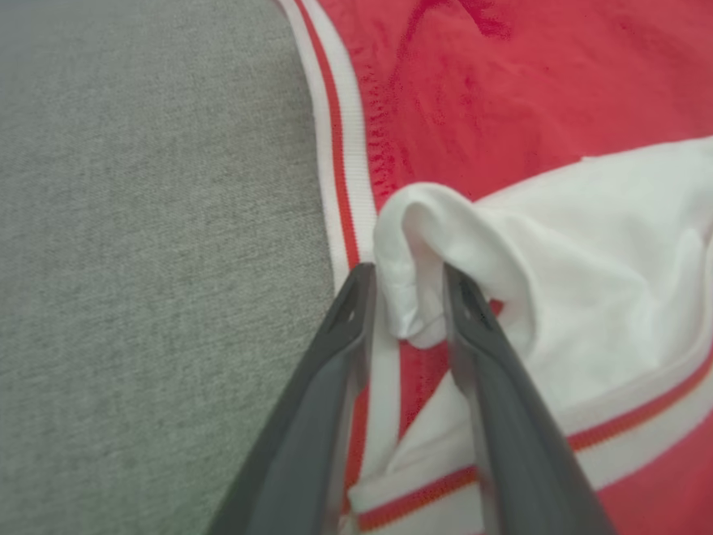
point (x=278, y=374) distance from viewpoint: 103 millimeters
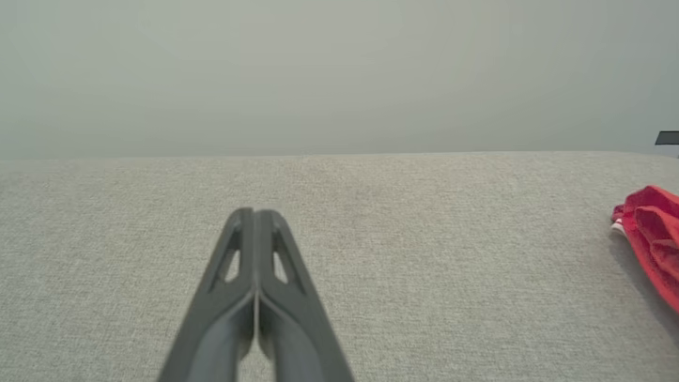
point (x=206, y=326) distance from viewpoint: 70 millimeters
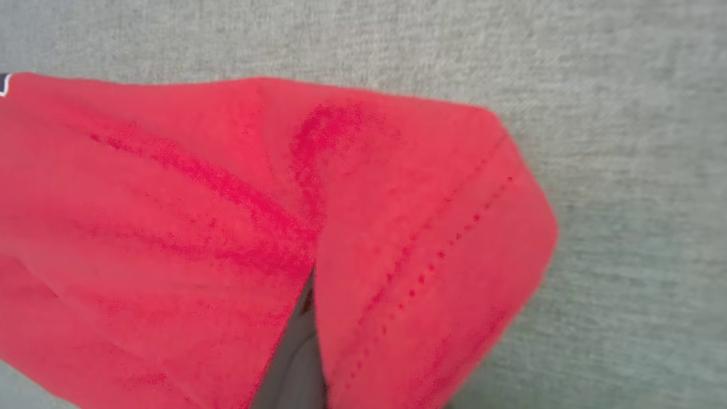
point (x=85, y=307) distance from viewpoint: 145 millimeters
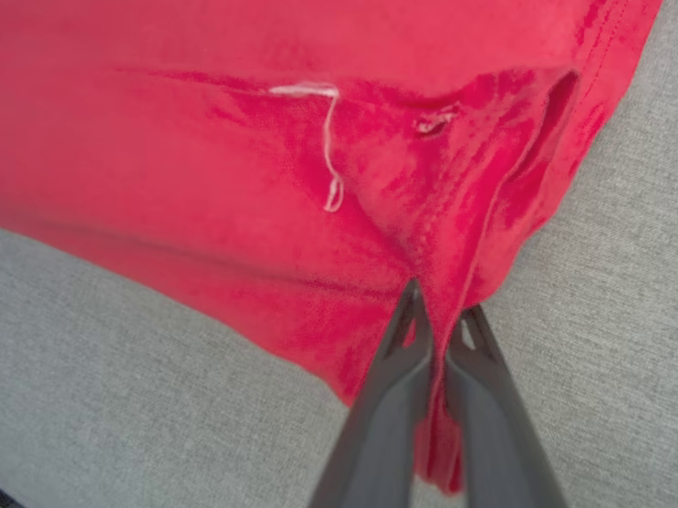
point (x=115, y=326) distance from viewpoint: 207 millimeters
